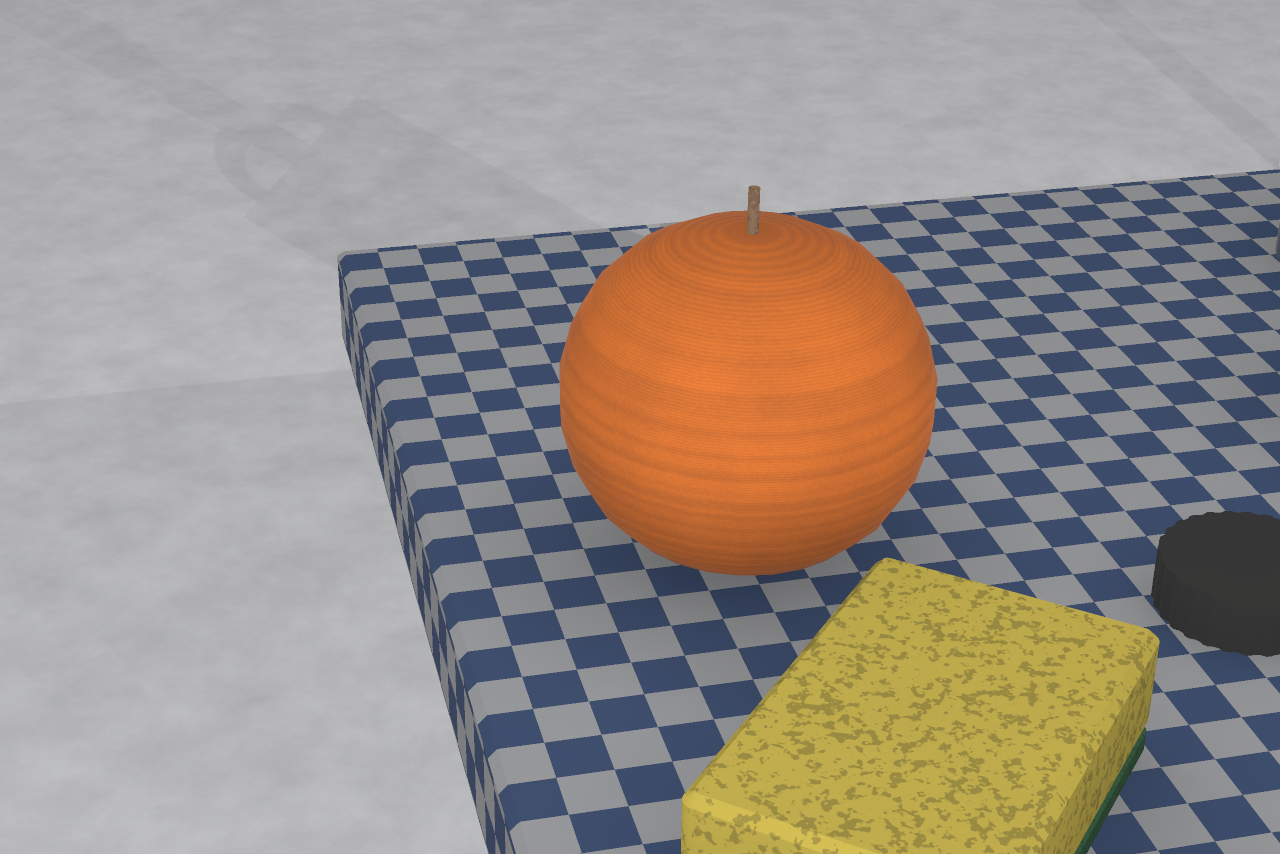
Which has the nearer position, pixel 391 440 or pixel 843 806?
pixel 843 806

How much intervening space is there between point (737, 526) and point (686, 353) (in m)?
0.04

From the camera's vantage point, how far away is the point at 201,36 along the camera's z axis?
3.05 metres

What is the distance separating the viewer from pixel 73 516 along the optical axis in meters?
1.92

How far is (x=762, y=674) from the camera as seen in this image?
0.46 m

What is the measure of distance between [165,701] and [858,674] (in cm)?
134.4

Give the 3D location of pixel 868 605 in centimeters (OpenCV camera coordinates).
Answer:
(4.4, 3.5, 43.1)

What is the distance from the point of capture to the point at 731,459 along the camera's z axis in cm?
44.9

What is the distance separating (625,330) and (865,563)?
8.3 cm

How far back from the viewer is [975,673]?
1.350 feet

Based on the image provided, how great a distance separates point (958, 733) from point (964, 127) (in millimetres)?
2439

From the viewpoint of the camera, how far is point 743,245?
46.4cm

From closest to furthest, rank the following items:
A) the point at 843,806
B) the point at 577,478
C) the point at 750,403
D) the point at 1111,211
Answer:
the point at 843,806 < the point at 750,403 < the point at 577,478 < the point at 1111,211

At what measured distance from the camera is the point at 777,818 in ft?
1.23

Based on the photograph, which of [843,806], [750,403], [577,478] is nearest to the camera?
[843,806]

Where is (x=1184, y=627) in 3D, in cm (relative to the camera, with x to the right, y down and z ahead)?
(11.6, 4.3, 47.3)

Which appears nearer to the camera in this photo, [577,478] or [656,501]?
[656,501]

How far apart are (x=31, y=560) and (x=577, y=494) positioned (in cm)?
142.6

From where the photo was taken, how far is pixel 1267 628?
46.4 cm

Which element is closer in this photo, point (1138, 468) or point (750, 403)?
point (750, 403)

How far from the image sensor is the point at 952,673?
0.41m

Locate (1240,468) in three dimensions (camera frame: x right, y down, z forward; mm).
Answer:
(146, 10, 538)

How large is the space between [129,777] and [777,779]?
1294mm
